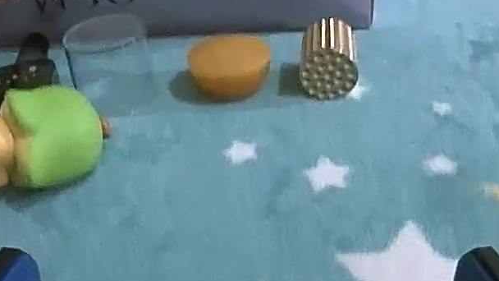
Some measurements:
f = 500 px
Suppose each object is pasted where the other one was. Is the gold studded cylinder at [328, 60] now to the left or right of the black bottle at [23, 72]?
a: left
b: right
a
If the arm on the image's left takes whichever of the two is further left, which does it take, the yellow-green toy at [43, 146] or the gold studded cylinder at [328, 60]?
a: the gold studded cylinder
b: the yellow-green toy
b
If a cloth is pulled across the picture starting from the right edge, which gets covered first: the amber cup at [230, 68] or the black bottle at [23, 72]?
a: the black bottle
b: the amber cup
b
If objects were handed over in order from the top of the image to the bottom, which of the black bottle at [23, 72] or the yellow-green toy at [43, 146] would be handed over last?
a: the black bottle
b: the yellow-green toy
b
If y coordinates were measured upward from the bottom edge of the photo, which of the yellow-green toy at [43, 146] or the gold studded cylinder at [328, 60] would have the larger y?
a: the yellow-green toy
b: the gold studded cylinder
b
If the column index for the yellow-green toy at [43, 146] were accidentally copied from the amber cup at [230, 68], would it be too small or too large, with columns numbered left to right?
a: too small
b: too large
b
